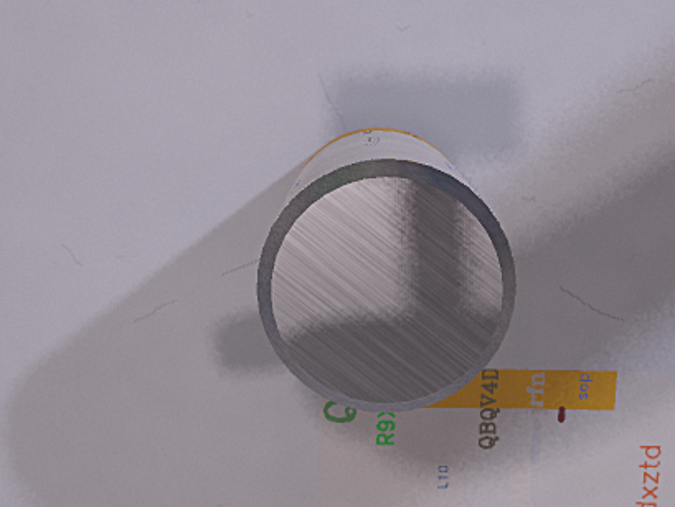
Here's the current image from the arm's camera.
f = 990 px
1. What depth does the camera see the can at x=385, y=274 at, in centimeters?
about 24.7 centimeters
2. What depth does the camera see the point at x=525, y=162 at, in centimeters?
about 36.3 centimeters
3. What depth does the camera see the point at x=301, y=484 at, in centimeters?
about 38.9 centimeters
4. What depth does the camera see the point at x=152, y=273 at, in centimeters?
about 37.4 centimeters
5. What depth does the camera see the point at x=126, y=73 at, in centimeters?
about 36.0 centimeters
6. What depth does the camera see the point at x=391, y=182 at, in centimeters?
about 24.3 centimeters
7. how far away is the point at x=588, y=331 from the camera in this shot
Use centimeters.
about 37.5 centimeters
